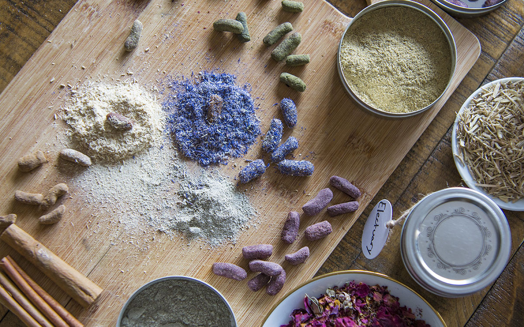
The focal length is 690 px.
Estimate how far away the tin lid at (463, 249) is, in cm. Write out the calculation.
Opposite edges: (400, 242), (511, 242)
Physical size ≈ 7.4 cm
Size in pixels = 511 − 400 = 111 px
Distance = focal length × physical size ÷ size in pixels = 690 × 7.4 ÷ 111 = 46.0 cm
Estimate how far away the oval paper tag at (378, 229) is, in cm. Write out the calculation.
Opposite edges: (384, 199), (369, 259)
Physical size ≈ 4.1 cm
Size in pixels = √((384 − 369)² + (259 − 199)²) = 62 px
Distance = focal length × physical size ÷ size in pixels = 690 × 4.1 ÷ 62 = 45.6 cm
